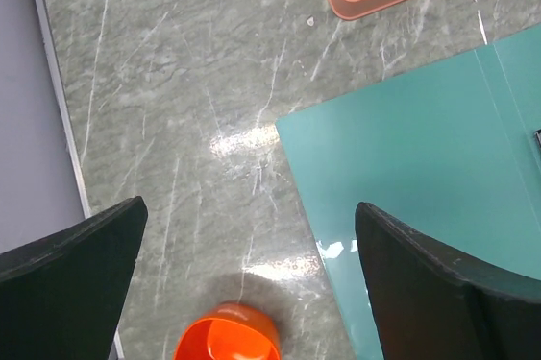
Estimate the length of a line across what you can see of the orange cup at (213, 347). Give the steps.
Real size ≈ 10.8 cm
Opposite edges: (177, 347), (279, 347)
Size in the image = 279 − 177 = 102 px
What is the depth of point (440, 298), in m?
0.077
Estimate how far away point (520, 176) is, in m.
0.404
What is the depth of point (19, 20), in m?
0.488
